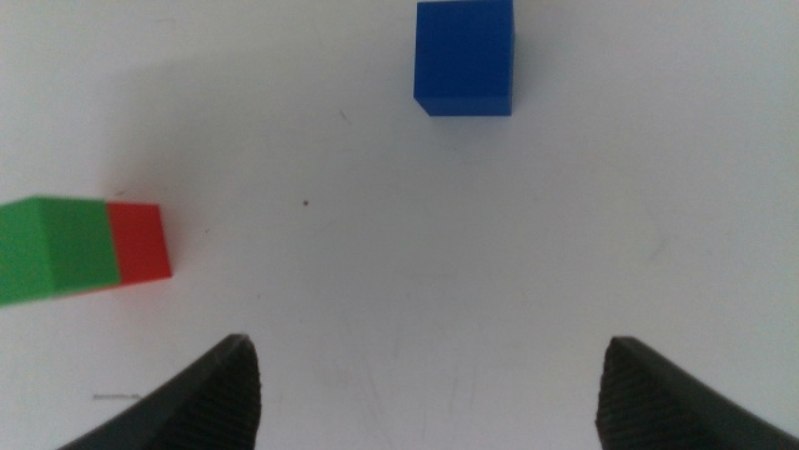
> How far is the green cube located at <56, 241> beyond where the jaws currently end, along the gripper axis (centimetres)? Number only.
16.2
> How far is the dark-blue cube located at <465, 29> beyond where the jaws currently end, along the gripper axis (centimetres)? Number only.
20.4
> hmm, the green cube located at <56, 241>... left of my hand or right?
left
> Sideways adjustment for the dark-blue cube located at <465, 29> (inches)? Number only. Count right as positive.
+1.1
